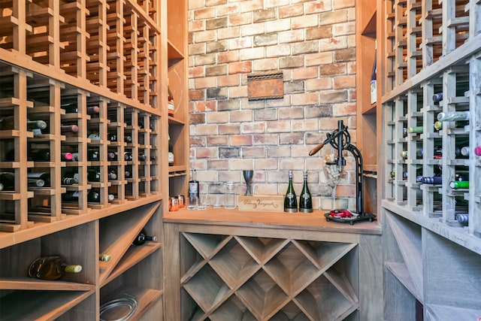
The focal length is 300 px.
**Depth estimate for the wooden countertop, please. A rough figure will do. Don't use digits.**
one hundred ninety-six centimetres

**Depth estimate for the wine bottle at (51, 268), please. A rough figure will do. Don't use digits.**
one hundred fifty centimetres

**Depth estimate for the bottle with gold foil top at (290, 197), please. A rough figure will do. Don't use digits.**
two hundred thirty centimetres

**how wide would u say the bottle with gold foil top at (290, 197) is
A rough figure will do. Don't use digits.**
nine centimetres

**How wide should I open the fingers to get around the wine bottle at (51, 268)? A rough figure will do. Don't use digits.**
twelve centimetres

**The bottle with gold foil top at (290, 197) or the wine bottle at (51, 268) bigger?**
the bottle with gold foil top

